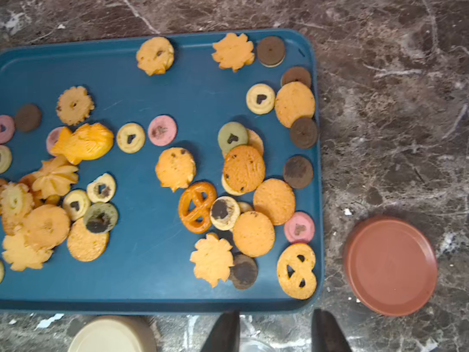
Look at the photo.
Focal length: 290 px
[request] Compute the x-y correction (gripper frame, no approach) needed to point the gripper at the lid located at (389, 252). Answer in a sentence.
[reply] Aligning the claw with the lid located at (389, 252) in the end effector's frame takes 105 mm to the right and 104 mm down.
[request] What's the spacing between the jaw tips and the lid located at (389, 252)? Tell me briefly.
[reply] My estimate: 205 mm.
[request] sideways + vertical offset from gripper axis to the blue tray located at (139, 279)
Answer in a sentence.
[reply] Move 139 mm to the left and 149 mm down.
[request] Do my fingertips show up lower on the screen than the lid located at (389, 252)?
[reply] Yes.
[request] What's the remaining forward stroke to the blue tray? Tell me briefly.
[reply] 153 mm.
